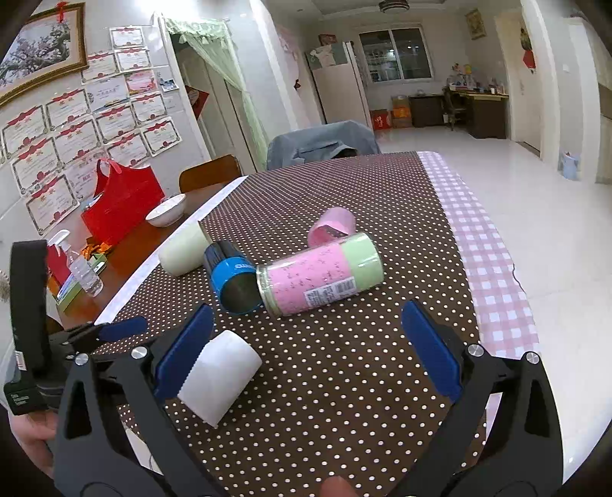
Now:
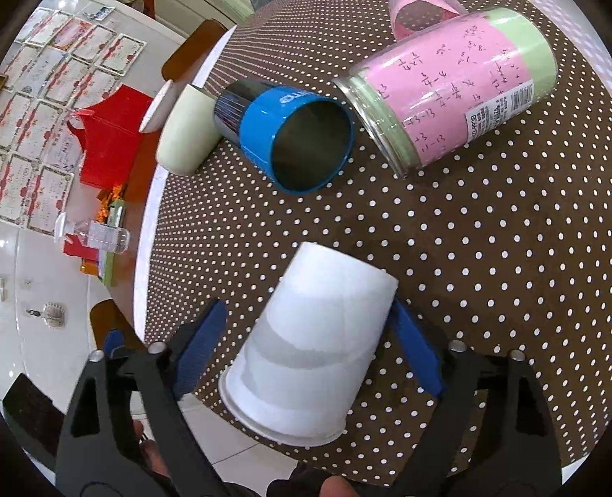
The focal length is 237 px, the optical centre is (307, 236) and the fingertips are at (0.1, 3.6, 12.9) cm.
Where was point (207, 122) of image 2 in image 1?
[197, 252]
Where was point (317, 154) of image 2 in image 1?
[245, 297]
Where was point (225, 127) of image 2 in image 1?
[206, 263]
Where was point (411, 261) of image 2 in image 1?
[269, 357]
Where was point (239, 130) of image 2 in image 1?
[213, 271]
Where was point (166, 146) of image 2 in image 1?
[167, 252]
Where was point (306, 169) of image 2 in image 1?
[236, 304]
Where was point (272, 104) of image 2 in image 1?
[232, 265]
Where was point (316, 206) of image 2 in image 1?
[236, 322]
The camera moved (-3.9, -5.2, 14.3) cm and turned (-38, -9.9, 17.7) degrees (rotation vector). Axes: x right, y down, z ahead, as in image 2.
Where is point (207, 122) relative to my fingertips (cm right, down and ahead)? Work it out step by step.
In image 1: (197, 252)
Lens distortion: too large to triangulate
Depth: about 22.4 cm
Right of the camera: about -11.0 cm
Down from the camera: about -12.6 cm
Offset = (right, down, depth) - fingertips = (-11.0, -12.6, 22.4) - (0.1, 3.6, 12.9) = (-11.1, -16.2, 9.5) cm
Between the fingers? no
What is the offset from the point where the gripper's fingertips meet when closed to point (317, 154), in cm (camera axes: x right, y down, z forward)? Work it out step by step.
In image 1: (245, 297)
Lens distortion: too large to triangulate
Depth: about 15.0 cm
Right of the camera: about 0.7 cm
Down from the camera: about -5.5 cm
Offset = (right, down, depth) - fingertips = (0.7, -5.5, 15.0) - (0.1, 3.6, 12.9) = (0.6, -9.1, 2.1) cm
Between the fingers? no
